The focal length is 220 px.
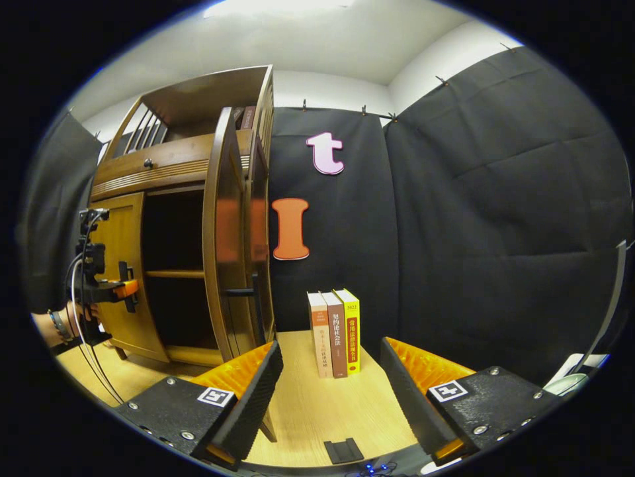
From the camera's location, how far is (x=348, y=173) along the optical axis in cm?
100.4

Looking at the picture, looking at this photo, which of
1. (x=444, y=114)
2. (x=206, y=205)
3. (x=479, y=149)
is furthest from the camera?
(x=444, y=114)

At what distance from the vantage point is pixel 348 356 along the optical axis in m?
0.472

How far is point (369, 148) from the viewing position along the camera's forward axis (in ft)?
3.384

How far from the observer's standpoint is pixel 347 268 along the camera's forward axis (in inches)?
37.64

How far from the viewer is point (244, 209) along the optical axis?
41.0 centimetres

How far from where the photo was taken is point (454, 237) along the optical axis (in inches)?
27.23

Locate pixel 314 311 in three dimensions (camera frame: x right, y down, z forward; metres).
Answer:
(-0.008, 0.192, 0.469)

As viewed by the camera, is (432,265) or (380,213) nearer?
(432,265)

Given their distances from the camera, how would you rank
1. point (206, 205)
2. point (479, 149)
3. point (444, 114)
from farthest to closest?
point (444, 114)
point (479, 149)
point (206, 205)

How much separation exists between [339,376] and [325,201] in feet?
2.642

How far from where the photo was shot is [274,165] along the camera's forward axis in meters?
0.946

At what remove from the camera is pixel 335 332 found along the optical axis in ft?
1.519

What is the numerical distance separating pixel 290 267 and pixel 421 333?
0.699 metres

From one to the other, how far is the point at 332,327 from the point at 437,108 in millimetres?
1106

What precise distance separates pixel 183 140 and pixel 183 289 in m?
0.605

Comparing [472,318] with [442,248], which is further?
[442,248]

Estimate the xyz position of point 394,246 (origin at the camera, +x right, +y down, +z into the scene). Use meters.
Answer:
(0.372, 0.041, 0.975)

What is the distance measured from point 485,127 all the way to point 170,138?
1.353 meters

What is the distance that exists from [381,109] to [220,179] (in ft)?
6.843

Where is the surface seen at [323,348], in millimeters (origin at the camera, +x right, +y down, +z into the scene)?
(12, 312, 468)

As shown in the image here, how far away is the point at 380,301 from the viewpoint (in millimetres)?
944

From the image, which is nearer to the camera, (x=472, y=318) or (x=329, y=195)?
(x=472, y=318)
